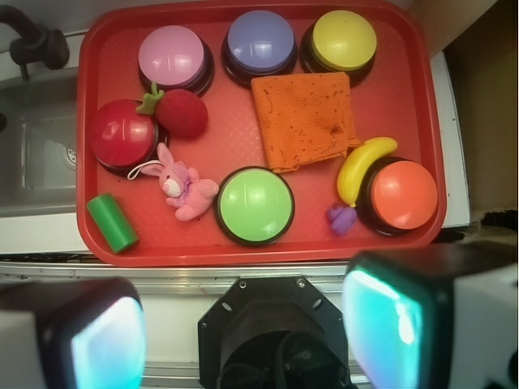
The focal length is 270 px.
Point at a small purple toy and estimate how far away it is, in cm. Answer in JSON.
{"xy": [340, 217], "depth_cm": 28.0}
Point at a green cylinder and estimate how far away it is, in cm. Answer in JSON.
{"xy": [113, 222], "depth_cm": 28.2}
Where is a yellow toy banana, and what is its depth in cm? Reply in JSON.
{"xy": [363, 168], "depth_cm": 28.1}
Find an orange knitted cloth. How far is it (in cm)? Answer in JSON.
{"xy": [306, 120], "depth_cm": 29.2}
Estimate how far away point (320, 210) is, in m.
0.302
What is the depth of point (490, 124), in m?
0.280
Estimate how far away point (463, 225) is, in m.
0.313
